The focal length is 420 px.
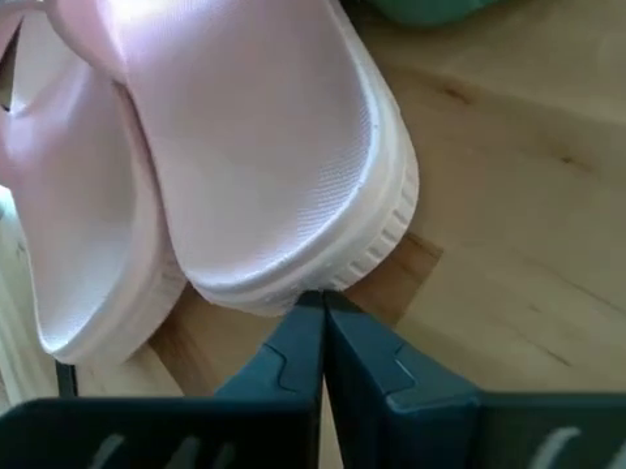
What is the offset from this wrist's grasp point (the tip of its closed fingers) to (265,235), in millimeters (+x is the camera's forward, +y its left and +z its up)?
(4, 16, 19)

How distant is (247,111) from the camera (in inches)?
5.09

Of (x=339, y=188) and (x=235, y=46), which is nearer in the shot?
(x=339, y=188)

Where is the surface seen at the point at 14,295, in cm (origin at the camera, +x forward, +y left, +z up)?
(23.6, 17.6, -3.6)

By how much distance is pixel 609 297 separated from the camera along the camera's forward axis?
9.3 centimetres

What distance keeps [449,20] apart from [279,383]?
115 millimetres

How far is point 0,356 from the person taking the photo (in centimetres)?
22.5

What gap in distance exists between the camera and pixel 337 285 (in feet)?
0.36

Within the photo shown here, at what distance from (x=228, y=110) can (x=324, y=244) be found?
61mm

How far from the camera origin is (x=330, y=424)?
0.381ft

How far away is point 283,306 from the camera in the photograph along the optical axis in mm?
113

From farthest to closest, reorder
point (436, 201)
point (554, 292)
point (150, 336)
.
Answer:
point (150, 336) → point (436, 201) → point (554, 292)

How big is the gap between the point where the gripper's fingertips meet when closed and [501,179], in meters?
0.06

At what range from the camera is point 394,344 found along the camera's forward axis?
0.248ft

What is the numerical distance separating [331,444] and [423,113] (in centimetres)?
9.8

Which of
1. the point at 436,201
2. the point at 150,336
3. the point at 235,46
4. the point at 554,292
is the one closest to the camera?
the point at 554,292

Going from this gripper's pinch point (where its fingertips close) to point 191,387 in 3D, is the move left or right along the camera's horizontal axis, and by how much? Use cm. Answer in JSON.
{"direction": "left", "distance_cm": 4.6}

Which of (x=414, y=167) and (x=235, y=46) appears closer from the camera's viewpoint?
(x=414, y=167)

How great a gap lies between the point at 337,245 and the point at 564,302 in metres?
0.05

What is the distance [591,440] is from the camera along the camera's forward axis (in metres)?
0.04

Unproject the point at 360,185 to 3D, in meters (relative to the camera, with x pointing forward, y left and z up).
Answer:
(0.099, -0.011, 0.011)

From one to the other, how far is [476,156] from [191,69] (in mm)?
100

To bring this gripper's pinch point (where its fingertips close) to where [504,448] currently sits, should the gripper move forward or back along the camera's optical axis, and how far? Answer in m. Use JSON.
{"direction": "back", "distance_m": 0.073}

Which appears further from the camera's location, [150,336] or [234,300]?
[150,336]

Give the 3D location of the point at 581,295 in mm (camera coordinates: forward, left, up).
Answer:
(95, -58, -13)

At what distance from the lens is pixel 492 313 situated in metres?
0.10
